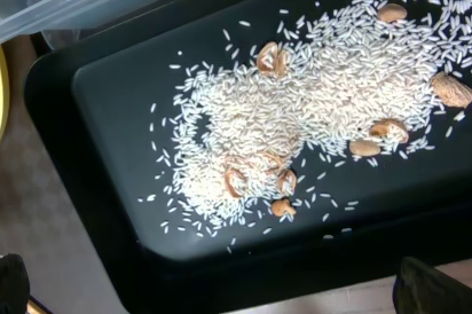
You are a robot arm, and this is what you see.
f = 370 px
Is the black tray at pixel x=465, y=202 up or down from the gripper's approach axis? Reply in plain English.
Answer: To aim directly at the black tray at pixel x=465, y=202, the end effector must shift, in its own frame, down.
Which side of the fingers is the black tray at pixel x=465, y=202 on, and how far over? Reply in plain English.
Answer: The left/right displacement of the black tray at pixel x=465, y=202 relative to the tool tip is 167 millimeters right.
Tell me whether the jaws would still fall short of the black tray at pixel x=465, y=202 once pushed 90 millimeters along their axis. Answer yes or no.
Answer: Yes.
